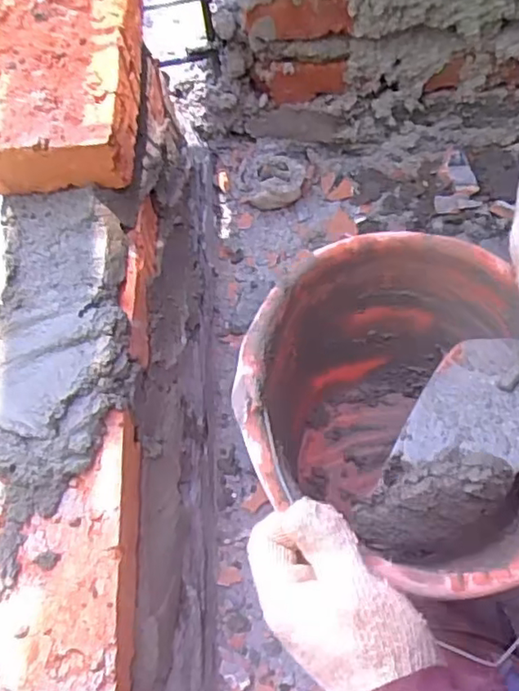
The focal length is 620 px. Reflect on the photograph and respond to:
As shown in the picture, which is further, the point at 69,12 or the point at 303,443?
the point at 303,443

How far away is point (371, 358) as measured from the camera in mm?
544

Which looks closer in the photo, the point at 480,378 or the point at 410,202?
the point at 480,378

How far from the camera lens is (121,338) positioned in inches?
16.68

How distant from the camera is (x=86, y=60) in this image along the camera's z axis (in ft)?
1.449

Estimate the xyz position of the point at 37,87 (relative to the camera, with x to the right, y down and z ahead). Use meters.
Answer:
(-0.154, -0.179, 0.437)

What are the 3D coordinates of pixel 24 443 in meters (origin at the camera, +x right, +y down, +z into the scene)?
(-0.147, 0.062, 0.397)

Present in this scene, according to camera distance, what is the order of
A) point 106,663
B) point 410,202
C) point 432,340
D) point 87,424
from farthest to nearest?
point 410,202, point 432,340, point 87,424, point 106,663

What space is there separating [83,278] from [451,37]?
42.2 cm

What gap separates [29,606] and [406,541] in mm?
231

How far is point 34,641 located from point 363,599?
0.643ft

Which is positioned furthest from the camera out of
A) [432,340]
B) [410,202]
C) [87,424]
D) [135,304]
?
[410,202]

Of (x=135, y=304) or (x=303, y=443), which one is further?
(x=303, y=443)

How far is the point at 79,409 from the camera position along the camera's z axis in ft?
1.319

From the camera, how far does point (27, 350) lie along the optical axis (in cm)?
41.9

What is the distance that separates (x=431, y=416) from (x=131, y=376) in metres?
0.208

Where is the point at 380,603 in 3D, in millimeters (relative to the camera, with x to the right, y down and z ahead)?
(60, 128, 306)

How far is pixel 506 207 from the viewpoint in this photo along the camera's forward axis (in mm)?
652

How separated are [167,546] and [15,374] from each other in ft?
0.530

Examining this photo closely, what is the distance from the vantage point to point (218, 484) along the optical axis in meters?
0.573

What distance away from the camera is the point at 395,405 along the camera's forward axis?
0.557m

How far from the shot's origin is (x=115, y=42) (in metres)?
0.447

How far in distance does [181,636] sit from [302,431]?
0.619ft
